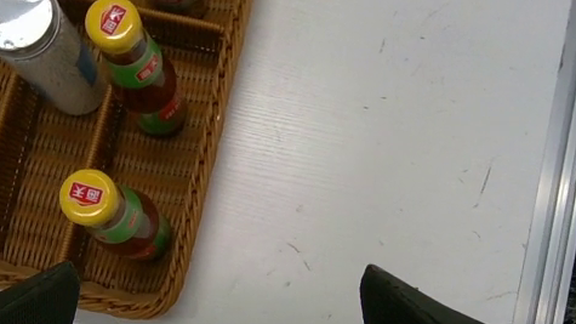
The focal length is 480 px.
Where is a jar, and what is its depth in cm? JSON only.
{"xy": [17, 18], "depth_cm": 32.7}
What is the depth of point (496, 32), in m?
0.493
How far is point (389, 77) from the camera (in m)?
0.488
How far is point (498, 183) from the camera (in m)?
0.481
